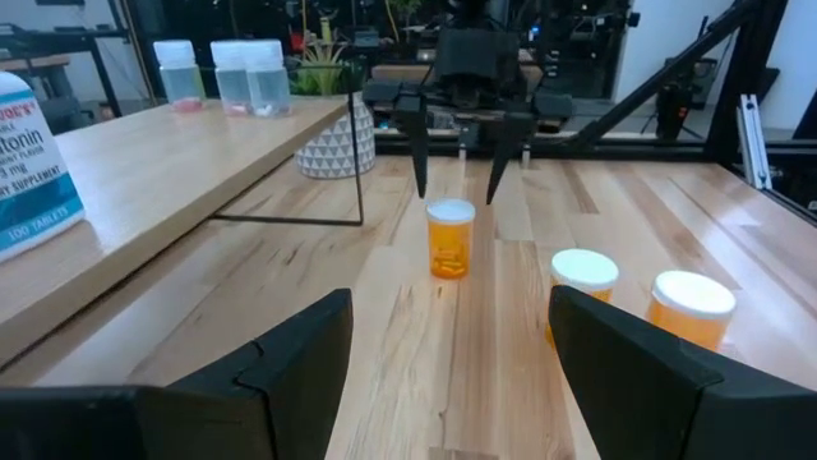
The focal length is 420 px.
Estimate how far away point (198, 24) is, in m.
3.345
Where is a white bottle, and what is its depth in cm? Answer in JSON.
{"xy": [268, 78], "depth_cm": 35.9}
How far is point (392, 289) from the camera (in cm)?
38.5
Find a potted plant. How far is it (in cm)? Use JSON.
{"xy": [327, 77], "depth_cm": 59.7}
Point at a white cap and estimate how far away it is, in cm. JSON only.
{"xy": [691, 293], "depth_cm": 25.8}
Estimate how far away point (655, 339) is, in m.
0.074
